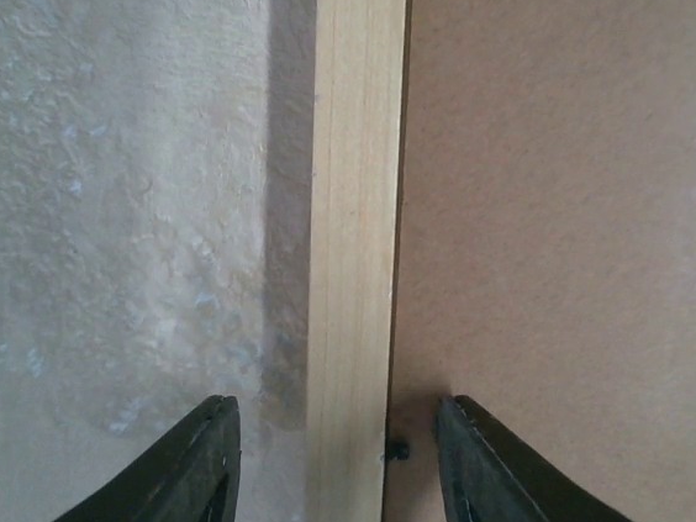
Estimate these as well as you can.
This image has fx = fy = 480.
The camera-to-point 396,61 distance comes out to 3.4 inches.
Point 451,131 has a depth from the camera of 3.6 inches.
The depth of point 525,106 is 3.6 inches.
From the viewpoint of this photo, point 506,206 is 3.7 inches away.
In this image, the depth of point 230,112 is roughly 3.9 inches.
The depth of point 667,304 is 3.8 inches.
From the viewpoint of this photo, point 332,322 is 3.6 inches away.
